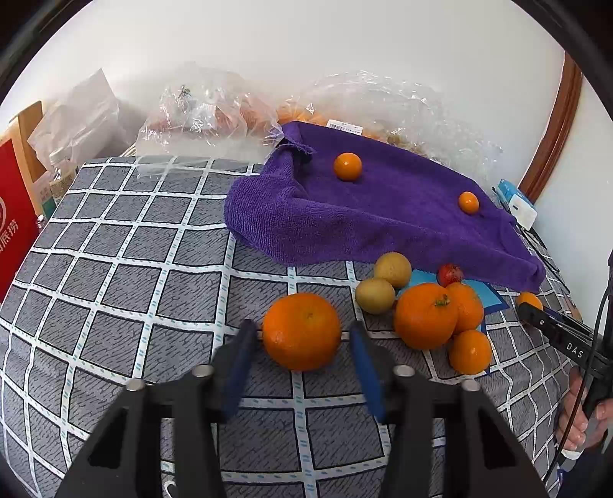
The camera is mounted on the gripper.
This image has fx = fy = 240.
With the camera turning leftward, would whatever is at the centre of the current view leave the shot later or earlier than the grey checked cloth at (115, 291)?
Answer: earlier
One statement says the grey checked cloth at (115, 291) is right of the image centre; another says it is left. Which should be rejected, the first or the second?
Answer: the first
